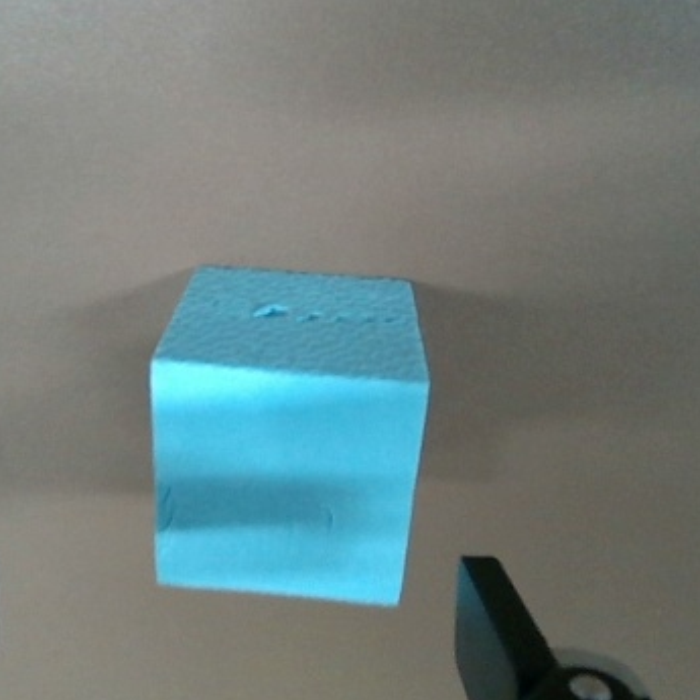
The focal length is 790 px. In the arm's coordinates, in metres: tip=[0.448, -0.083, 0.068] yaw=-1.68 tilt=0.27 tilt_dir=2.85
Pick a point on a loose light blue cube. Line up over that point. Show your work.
Loose light blue cube: pixel (291, 453)
Where the gripper would land: (235, 539)
Gap right in the image: about 0.014 m
Gap up in the image: about 0.024 m
Image right, in the arm's axes = (cos(yaw), sin(yaw)) = (cos(-1.68), sin(-1.68)) = (-0.109, -0.994)
Image up, in the arm's axes = (-sin(yaw), cos(yaw)) = (0.994, -0.109)
Move = gap right * image right + gap up * image up = 0.014 * (-0.109, -0.994) + 0.024 * (0.994, -0.109) = (0.022, -0.017) m
Target = tip + move = (0.448, -0.083) + (0.022, -0.017) = (0.470, -0.100) m
Distance to move = sqrt(0.022^2 + (-0.017)^2) = 0.028 m
Lined up to begin with (within 0.02 m)? 0.028 >= 0.02, so no
